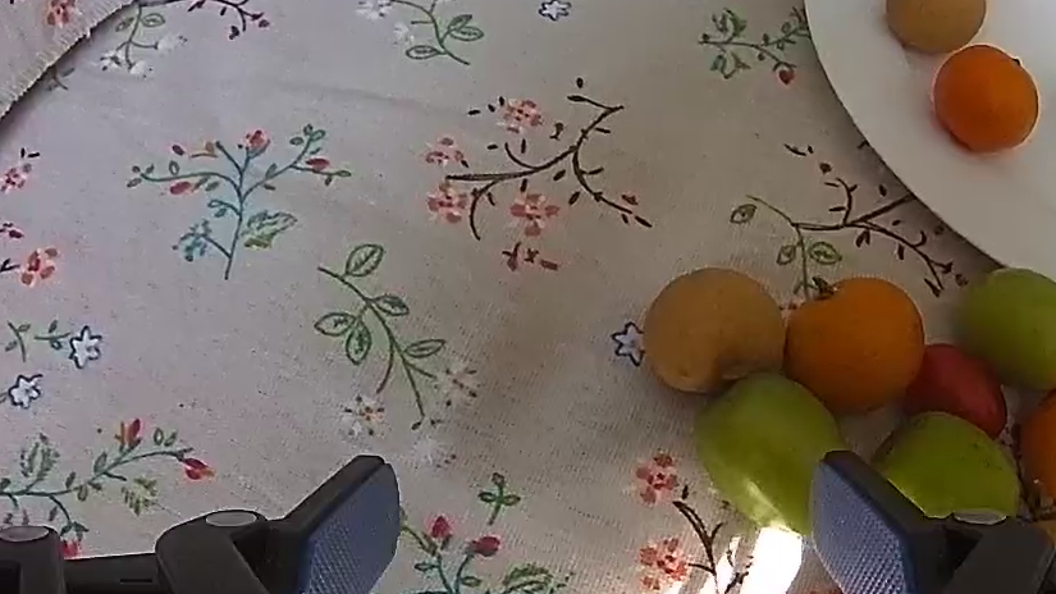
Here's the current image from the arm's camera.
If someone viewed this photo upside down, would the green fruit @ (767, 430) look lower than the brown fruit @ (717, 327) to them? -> no
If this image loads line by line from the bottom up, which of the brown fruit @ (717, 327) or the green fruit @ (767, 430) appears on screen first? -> the green fruit
